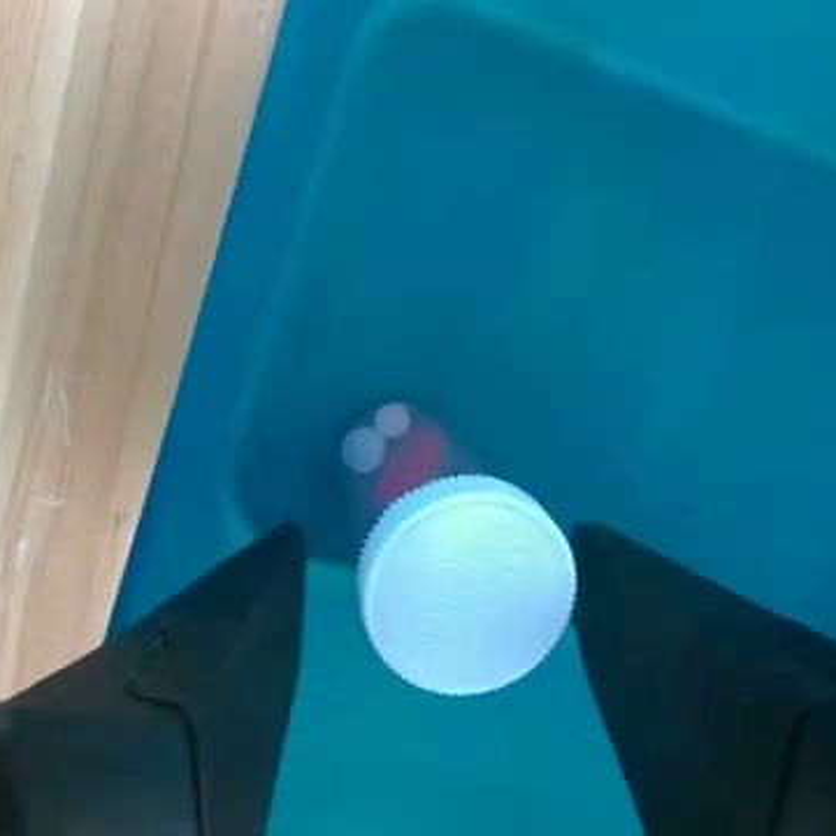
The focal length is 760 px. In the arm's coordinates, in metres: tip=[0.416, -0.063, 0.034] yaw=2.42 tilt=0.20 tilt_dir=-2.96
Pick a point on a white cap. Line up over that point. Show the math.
White cap: pixel (465, 560)
Where the gripper would land: (444, 550)
Offset right in the image: about -0.002 m
Offset up in the image: about 0.006 m
Image right, in the arm's axes = (cos(yaw), sin(yaw)) = (cos(2.42), sin(2.42)) = (-0.751, 0.661)
Image up, in the arm's axes = (-sin(yaw), cos(yaw)) = (-0.661, -0.751)
Move = offset right * image right + offset up * image up = -0.002 * (-0.751, 0.661) + 0.006 * (-0.661, -0.751) = (-0.002, -0.006) m
Target = tip + move = (0.416, -0.063) + (-0.002, -0.006) = (0.414, -0.069) m
Length of the move = sqrt((-0.002)^2 + (-0.006)^2) = 0.006 m
Already lined up (within 0.02 m)? 0.006 < 0.02, so yes
